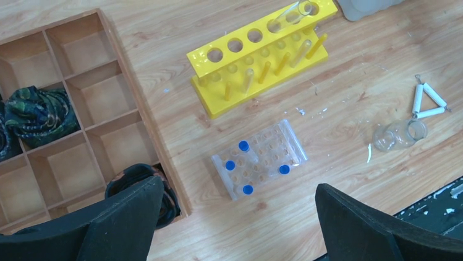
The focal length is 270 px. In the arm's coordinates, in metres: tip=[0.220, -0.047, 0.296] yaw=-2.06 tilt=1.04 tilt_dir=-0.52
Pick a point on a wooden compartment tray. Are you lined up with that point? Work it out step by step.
Wooden compartment tray: pixel (46, 183)
Where the gripper would land if lowered straight down: (228, 192)
Error right in the picture ≈ -0.265 m
Error up in the picture ≈ 0.006 m
Picture right, in the arm's axes = (cos(yaw), sin(yaw)) = (cos(-2.06), sin(-2.06)) = (-0.470, -0.883)
Picture up, in the arm's axes = (-sin(yaw), cos(yaw)) = (0.883, -0.470)
Move = error right × picture right + error up × picture up = -0.265 × (-0.470, -0.883) + 0.006 × (0.883, -0.470) = (0.130, 0.231) m
New position = tip + move = (0.220, -0.047) + (0.130, 0.231) = (0.350, 0.184) m
Length of the move = √(0.130² + 0.231²) = 0.265 m
Lined up (within 0.02 m)? 0.265 ≥ 0.02, so no
